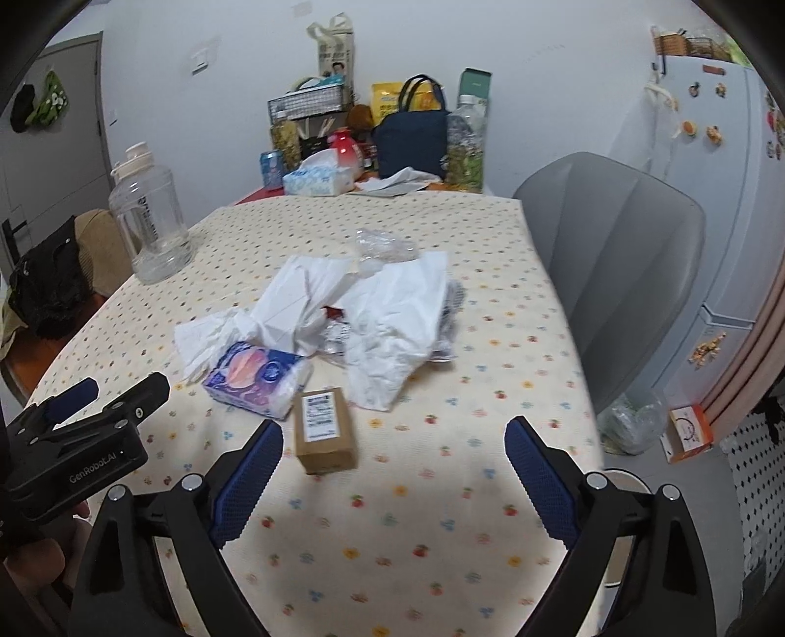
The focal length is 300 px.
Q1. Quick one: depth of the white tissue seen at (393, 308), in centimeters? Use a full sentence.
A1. In camera coordinates, the white tissue seen at (393, 308) has a depth of 20cm.

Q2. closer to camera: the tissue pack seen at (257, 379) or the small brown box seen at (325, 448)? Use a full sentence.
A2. Between the tissue pack seen at (257, 379) and the small brown box seen at (325, 448), the lens is nearest to the small brown box.

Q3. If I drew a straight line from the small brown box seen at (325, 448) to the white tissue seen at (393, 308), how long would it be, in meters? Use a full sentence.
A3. The distance from the small brown box seen at (325, 448) to the white tissue seen at (393, 308) is 0.10m.

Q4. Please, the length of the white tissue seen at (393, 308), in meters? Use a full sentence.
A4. The span of the white tissue seen at (393, 308) along its longest direction is 0.11m.

